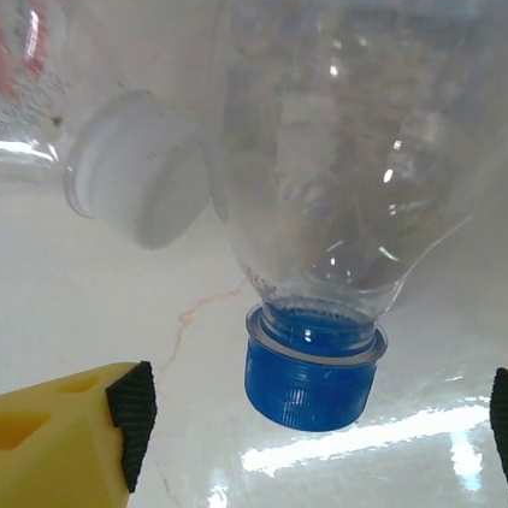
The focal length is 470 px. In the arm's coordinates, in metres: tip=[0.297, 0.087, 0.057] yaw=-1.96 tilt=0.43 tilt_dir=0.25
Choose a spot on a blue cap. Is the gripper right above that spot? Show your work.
Blue cap: pixel (311, 377)
Spot straight below the gripper: (328, 382)
Gap right in the image: about -0.004 m
Gap up in the image: about 0.001 m
Image right, in the arm's axes = (cos(yaw), sin(yaw)) = (cos(-1.96), sin(-1.96)) = (-0.379, -0.925)
Image up, in the arm's axes = (-sin(yaw), cos(yaw)) = (0.925, -0.379)
Move = gap right * image right + gap up * image up = -0.004 * (-0.379, -0.925) + 0.001 * (0.925, -0.379) = (0.002, 0.003) m
Goal = tip + move = (0.297, 0.087) + (0.002, 0.003) = (0.299, 0.090) m
Length of the move = sqrt(0.002^2 + 0.003^2) = 0.004 m
Lined up (within 0.02 m)? 0.004 < 0.02, so yes
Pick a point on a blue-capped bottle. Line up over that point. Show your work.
Blue-capped bottle: pixel (356, 160)
Spot straight below the gripper: (328, 382)
Gap right in the image: about 0.006 m
Gap up in the image: about 0.045 m
Image right, in the arm's axes = (cos(yaw), sin(yaw)) = (cos(-1.96), sin(-1.96)) = (-0.379, -0.925)
Image up, in the arm's axes = (-sin(yaw), cos(yaw)) = (0.925, -0.379)
Move = gap right * image right + gap up * image up = 0.006 * (-0.379, -0.925) + 0.045 * (0.925, -0.379) = (0.039, -0.023) m
Goal = tip + move = (0.297, 0.087) + (0.039, -0.023) = (0.336, 0.064) m
Length of the move = sqrt(0.039^2 + (-0.023)^2) = 0.045 m
Lined up to begin with (within 0.02 m)? 0.045 >= 0.02, so no
